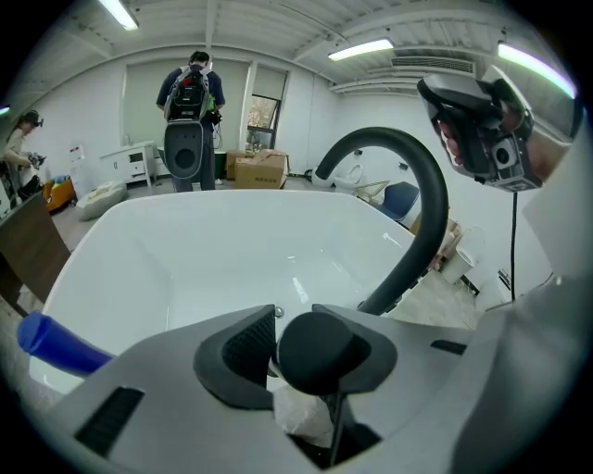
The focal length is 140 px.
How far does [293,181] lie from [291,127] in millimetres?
1323

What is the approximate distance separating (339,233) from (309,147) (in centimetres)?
318.0

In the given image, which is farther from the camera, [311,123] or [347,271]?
[311,123]

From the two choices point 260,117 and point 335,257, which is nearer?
point 335,257

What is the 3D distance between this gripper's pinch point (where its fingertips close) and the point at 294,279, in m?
0.780

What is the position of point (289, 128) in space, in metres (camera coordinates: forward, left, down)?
(2.733, 0.061, -2.559)

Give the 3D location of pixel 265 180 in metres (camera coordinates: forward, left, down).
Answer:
(2.086, 0.422, -0.909)

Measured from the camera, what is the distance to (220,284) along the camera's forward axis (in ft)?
2.415

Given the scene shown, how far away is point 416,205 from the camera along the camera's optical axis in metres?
1.920

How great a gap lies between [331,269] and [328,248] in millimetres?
184

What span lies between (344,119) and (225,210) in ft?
12.624

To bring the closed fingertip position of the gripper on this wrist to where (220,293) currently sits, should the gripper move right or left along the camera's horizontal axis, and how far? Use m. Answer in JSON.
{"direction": "left", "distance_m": 0.410}

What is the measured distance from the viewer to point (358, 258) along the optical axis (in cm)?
88.5

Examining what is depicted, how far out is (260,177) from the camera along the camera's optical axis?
79.69 inches

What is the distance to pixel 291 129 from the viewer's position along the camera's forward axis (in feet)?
9.051

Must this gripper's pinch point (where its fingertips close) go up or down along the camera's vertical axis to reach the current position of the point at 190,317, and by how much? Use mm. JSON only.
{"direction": "down", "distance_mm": 346}

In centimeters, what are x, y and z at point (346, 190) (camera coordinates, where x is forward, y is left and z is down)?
(260.6, -107.8, -96.8)

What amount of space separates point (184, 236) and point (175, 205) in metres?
0.152

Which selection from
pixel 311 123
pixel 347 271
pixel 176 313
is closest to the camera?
pixel 176 313

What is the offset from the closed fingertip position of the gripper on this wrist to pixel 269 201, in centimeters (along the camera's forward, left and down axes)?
(60.8, 13.0, -25.0)

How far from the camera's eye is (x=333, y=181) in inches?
125.39

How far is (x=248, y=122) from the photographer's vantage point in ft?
8.100

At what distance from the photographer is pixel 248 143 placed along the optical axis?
2797mm

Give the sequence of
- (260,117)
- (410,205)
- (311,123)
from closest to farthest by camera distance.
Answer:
(410,205) < (260,117) < (311,123)

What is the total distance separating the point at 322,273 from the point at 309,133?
3.502 m

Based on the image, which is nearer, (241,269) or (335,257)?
(241,269)

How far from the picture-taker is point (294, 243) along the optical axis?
91.6cm
